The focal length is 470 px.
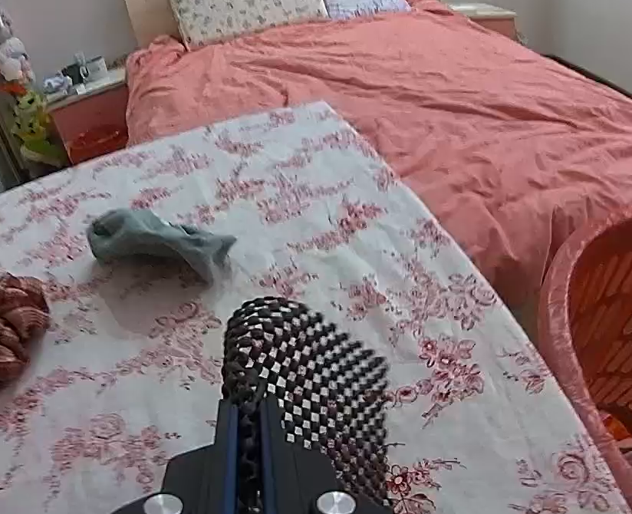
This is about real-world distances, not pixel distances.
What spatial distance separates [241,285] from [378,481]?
0.16 m

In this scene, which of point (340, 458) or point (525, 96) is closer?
point (340, 458)

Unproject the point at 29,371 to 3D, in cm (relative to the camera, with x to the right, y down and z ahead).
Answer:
(-16.6, 6.5, 23.2)

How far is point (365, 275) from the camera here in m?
0.27

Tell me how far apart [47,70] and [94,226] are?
2.30 meters

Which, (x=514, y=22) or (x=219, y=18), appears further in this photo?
(x=514, y=22)

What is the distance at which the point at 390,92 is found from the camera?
4.064 ft

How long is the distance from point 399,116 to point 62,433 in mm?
1028

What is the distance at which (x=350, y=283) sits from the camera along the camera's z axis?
0.868 feet

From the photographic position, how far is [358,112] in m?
1.12

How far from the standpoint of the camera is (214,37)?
1.90 m

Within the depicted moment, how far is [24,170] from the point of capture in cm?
221.6

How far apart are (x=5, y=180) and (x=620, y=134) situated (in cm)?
260.6

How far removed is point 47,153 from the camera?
208.4 cm

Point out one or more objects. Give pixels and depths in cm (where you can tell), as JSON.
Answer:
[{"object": "grey sock", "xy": [159, 245], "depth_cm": 26.8}, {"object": "black mesh mat", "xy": [312, 384]}]

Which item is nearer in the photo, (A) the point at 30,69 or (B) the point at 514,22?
(A) the point at 30,69

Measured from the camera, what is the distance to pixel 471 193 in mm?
760

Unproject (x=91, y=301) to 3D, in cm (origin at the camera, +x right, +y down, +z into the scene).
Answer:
(-14.2, 2.7, 27.6)
